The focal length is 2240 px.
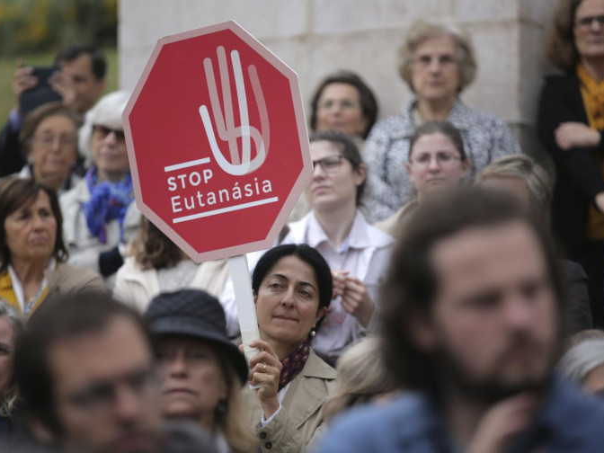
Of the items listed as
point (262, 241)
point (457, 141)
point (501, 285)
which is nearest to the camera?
point (501, 285)

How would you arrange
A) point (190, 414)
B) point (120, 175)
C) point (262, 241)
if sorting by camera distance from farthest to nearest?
point (120, 175)
point (262, 241)
point (190, 414)

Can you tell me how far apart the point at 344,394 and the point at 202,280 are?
4.19 metres

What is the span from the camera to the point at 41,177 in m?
14.8

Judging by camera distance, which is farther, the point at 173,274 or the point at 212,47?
the point at 173,274

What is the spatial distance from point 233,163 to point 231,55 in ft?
1.34

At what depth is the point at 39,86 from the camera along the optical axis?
16.4 m

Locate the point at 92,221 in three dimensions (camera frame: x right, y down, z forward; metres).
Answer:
(-1.26, -0.03, 13.49)

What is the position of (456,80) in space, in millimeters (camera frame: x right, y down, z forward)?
(895, -848, 13000)

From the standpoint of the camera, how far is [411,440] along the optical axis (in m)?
3.81

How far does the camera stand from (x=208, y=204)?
818 cm

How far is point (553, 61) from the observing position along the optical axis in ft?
43.3

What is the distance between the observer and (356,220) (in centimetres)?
1138

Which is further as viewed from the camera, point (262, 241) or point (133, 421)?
point (262, 241)

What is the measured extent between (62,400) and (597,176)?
8117 mm

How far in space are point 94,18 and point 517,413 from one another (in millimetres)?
25458

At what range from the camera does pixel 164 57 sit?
8383 millimetres

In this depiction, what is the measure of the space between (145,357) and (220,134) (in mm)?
4020

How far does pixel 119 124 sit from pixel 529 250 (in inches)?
400

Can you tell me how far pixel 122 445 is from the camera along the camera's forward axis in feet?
13.4

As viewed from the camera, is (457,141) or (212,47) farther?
(457,141)

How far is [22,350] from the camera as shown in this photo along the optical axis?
4.39 metres

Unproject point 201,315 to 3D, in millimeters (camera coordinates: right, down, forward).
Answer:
(-294, 262, 6559)
